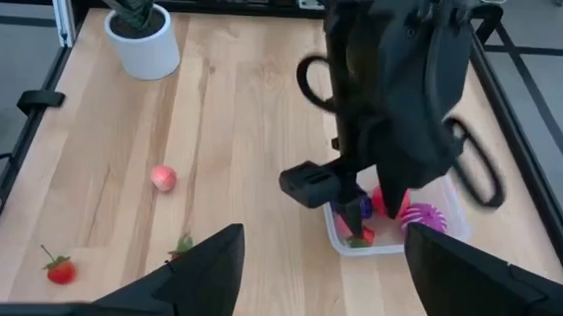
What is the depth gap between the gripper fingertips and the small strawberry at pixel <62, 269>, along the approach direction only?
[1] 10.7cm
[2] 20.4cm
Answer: [2] 20.4cm
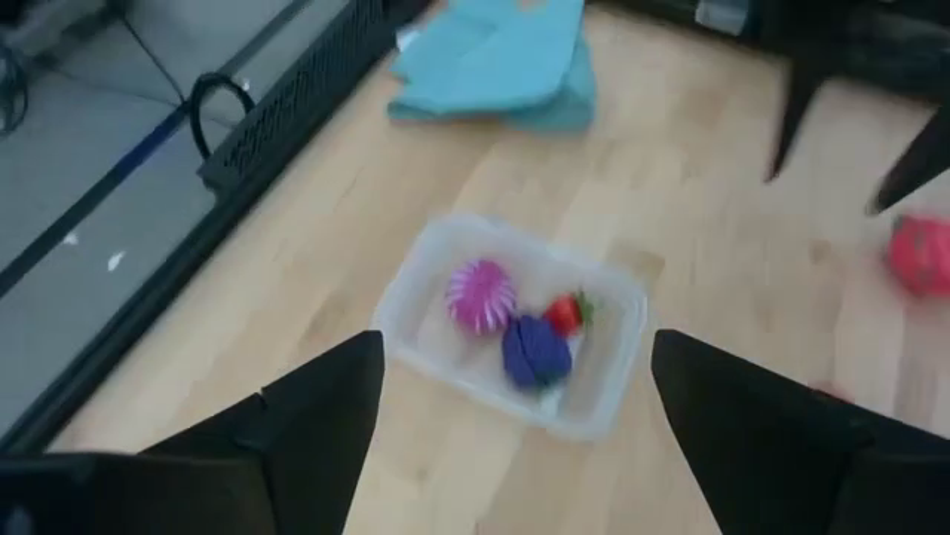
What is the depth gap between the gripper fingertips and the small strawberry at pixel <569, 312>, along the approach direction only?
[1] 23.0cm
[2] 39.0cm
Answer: [1] 23.0cm
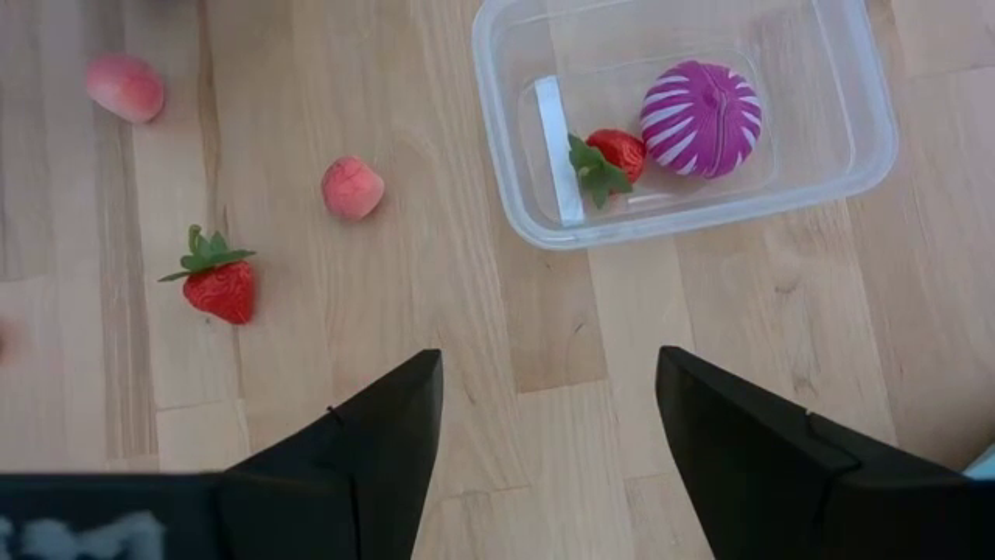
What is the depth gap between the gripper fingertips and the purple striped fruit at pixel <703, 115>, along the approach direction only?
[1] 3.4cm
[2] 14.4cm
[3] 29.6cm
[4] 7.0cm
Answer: [2] 14.4cm
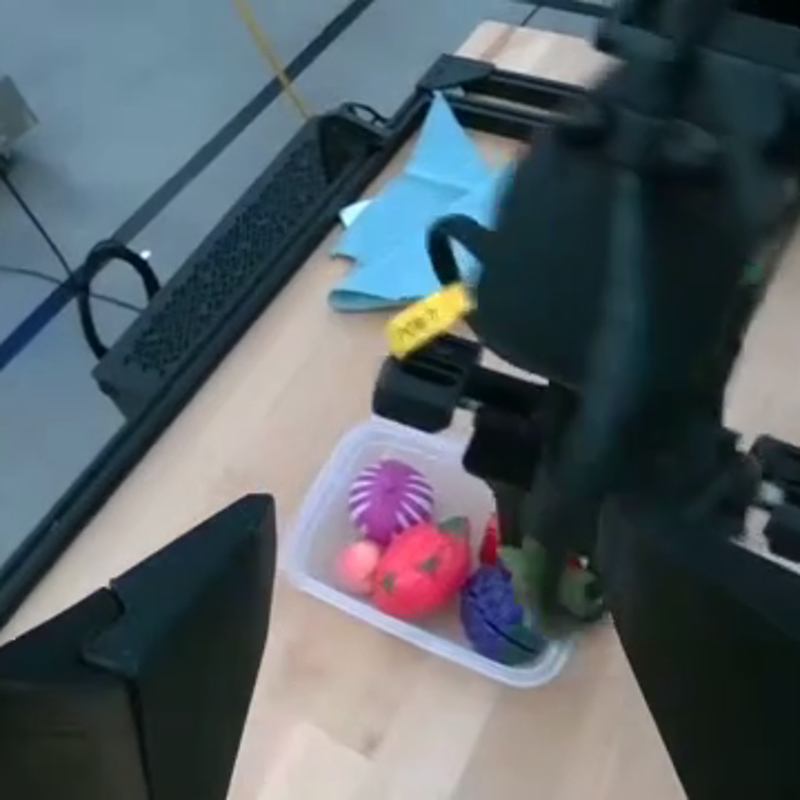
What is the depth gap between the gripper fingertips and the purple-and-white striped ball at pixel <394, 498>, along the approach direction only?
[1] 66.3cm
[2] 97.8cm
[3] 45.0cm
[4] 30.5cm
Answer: [4] 30.5cm
